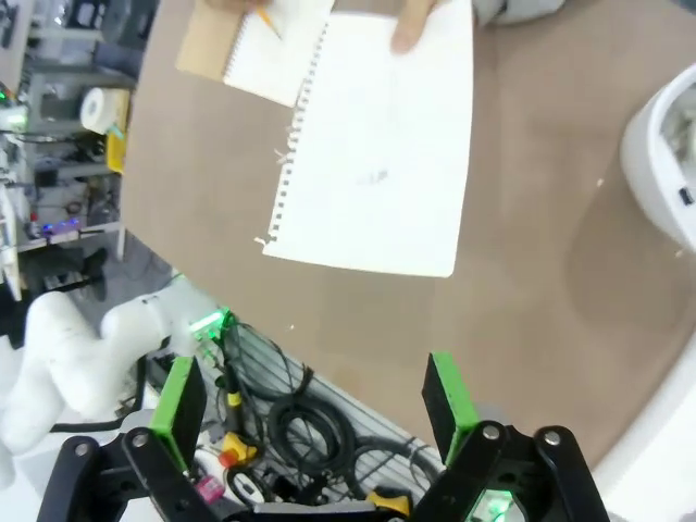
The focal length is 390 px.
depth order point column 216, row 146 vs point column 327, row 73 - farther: Point column 216, row 146
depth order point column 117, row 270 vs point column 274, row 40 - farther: Point column 117, row 270
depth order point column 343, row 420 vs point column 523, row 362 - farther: Point column 343, row 420
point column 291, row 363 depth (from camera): 77 centimeters
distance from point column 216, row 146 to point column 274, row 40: 18 centimeters
